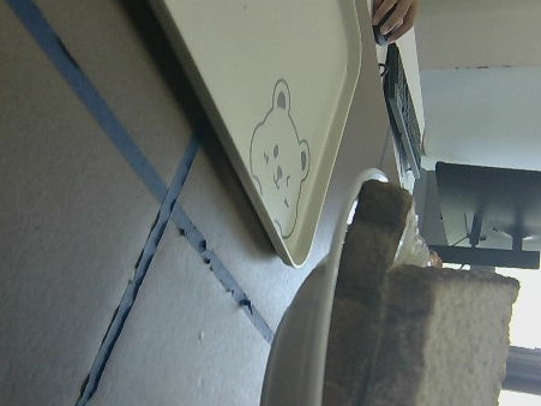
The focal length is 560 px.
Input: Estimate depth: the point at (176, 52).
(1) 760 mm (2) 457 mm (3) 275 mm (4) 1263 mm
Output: (3) 275 mm
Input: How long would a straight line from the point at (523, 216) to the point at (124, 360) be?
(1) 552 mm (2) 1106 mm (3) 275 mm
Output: (2) 1106 mm
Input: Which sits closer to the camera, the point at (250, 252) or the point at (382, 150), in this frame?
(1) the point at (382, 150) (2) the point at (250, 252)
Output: (2) the point at (250, 252)
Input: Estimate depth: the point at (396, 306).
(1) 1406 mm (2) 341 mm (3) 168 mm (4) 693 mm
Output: (3) 168 mm
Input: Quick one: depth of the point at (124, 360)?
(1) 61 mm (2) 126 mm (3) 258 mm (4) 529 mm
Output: (3) 258 mm
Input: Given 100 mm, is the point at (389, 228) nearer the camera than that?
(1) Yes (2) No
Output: (2) No
